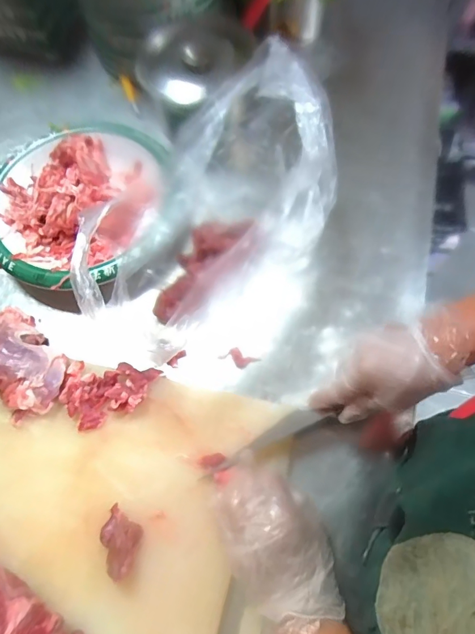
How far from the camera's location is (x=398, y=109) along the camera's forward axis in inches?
29.19

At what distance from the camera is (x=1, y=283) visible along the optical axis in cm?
54.7

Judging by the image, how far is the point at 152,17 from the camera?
721 mm

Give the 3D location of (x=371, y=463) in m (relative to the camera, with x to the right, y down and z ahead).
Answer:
(0.136, 0.148, 0.417)

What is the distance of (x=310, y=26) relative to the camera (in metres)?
0.792

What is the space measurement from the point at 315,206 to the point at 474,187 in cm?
199.7

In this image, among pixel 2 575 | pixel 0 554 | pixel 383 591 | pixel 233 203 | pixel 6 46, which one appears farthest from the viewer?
pixel 6 46

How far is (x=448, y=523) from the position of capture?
0.221 meters

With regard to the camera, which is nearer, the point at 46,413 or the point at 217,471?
the point at 217,471

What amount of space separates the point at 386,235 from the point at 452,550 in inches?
16.45

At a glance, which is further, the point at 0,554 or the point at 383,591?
the point at 0,554

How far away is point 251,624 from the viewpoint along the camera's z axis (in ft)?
1.240

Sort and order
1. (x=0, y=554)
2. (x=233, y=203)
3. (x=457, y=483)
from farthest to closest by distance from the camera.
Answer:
(x=233, y=203) > (x=0, y=554) > (x=457, y=483)

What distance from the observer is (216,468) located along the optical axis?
0.410 metres

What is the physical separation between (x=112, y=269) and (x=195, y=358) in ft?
0.474

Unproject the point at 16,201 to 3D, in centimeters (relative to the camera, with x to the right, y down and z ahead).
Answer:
(-30.6, -16.0, 56.9)

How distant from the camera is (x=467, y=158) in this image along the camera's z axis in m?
1.978

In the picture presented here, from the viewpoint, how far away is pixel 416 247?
1.783 ft

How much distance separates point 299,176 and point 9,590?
45.4 cm

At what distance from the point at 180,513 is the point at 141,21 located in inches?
31.64

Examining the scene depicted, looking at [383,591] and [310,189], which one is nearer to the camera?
[383,591]

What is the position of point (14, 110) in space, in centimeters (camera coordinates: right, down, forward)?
(-40.4, -37.4, 74.2)
